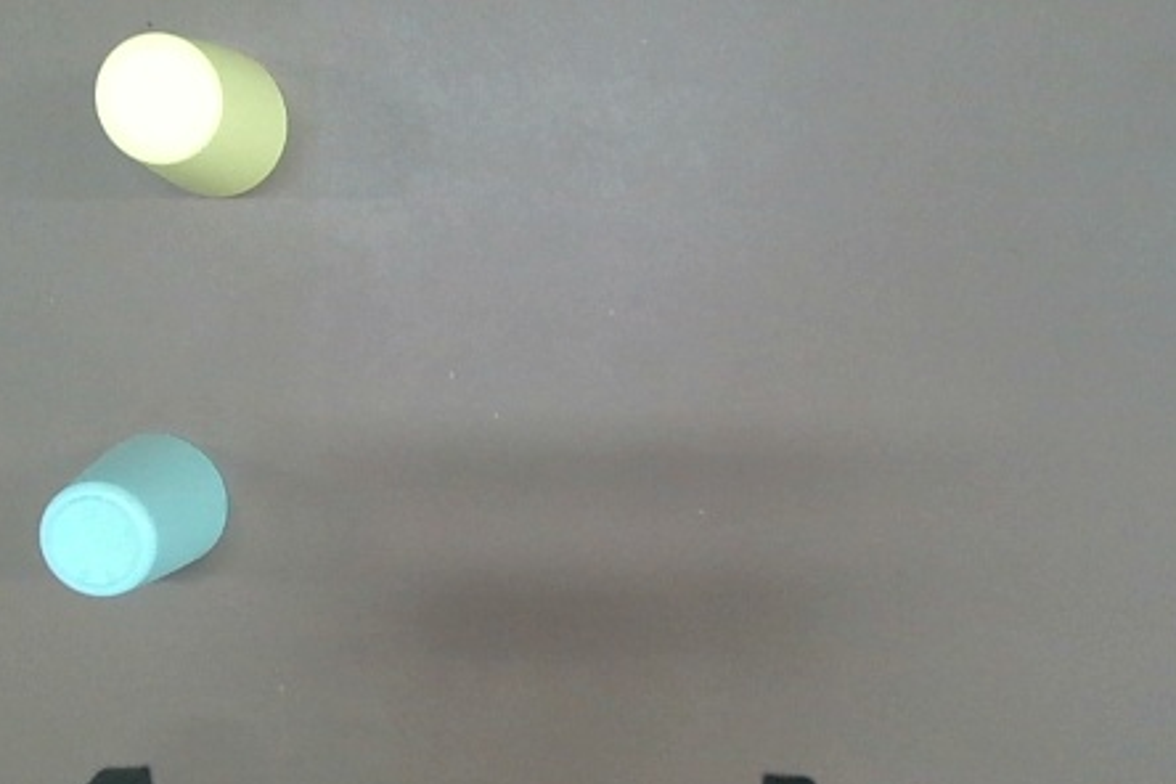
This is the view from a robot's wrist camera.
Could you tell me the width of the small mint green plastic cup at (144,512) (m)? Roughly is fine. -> Around 0.07 m
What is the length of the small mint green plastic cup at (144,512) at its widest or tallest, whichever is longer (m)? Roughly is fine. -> Around 0.10 m
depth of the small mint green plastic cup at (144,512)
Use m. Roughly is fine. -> Around 0.48 m
